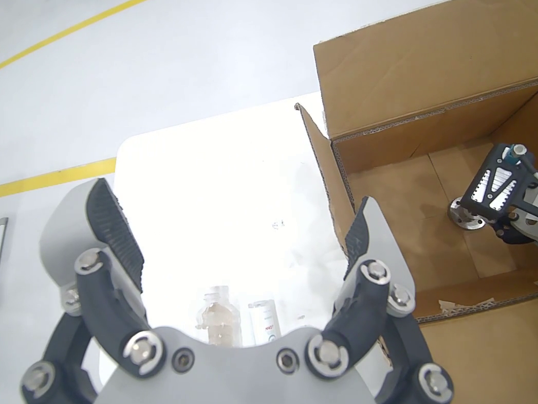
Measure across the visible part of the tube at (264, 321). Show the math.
Physical span: about 4.7 cm
Edges: (250, 324), (277, 319)
Span in the image = sqrt((277 - 250)^2 + (324 - 319)^2) = 27 px
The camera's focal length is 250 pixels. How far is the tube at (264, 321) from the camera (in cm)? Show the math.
Depth = focal length * physical span / span in the image = 250 * 4.7 / 27 = 43.5 cm
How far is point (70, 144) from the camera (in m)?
1.611
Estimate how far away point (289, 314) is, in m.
0.431
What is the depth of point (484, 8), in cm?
23.6
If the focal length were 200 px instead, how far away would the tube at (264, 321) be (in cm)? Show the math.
Depth = focal length * physical span / span in the image = 200 * 4.7 / 27 = 34.8 cm
